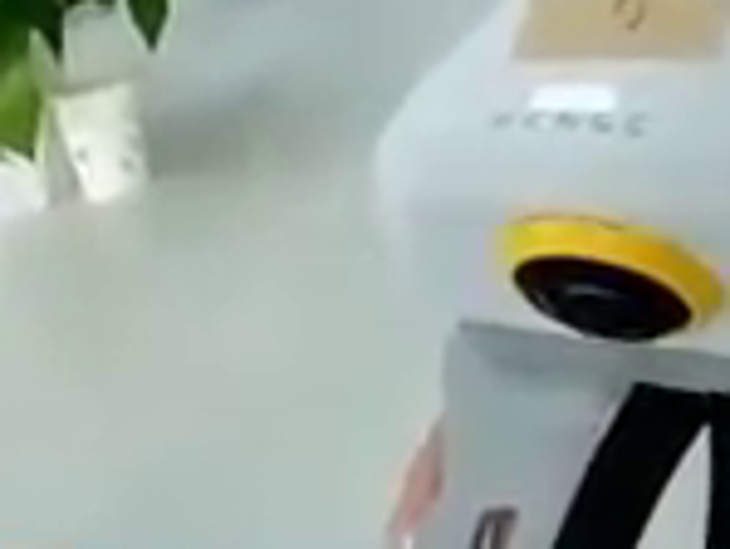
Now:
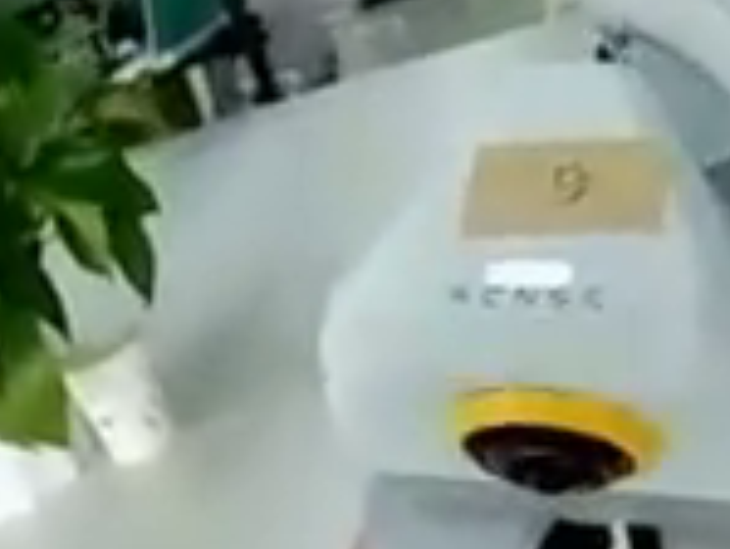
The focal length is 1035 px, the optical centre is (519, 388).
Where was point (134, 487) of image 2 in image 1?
[103, 224]
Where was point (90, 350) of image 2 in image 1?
[81, 80]
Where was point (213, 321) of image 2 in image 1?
[224, 103]
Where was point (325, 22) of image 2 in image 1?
out of view
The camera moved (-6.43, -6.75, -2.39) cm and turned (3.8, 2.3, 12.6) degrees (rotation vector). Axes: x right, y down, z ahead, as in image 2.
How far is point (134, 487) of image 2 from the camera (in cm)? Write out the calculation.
Match in image 1: (103, 224)
Lens distortion: too large to triangulate
Depth ~ 65.5 cm
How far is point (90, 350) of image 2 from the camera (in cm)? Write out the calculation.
Match in image 1: (81, 80)
Lens distortion: too large to triangulate
Depth ~ 66.1 cm
